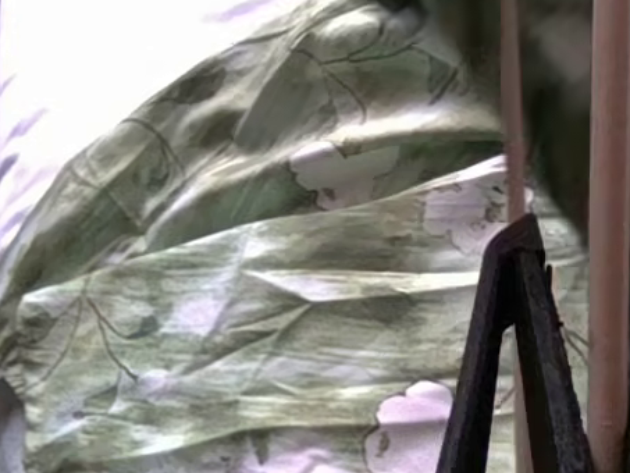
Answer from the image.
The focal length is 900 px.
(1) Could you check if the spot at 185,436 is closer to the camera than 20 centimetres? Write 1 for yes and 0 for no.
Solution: 0
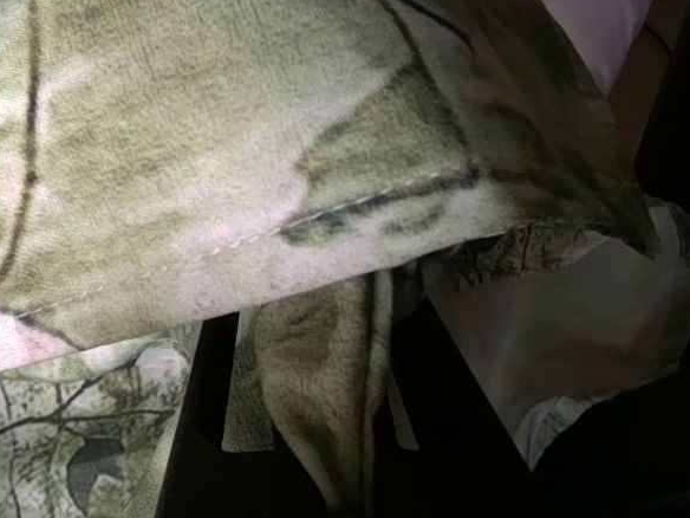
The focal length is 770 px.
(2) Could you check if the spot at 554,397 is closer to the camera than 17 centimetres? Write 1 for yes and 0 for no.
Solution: 0
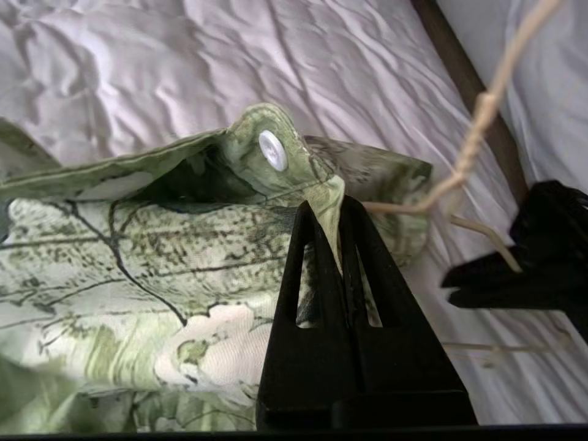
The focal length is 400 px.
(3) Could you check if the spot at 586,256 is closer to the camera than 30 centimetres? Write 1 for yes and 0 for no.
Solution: 1
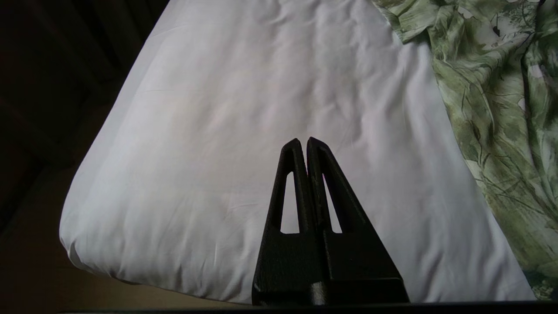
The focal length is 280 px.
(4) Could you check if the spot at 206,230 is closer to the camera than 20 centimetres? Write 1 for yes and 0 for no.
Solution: 0
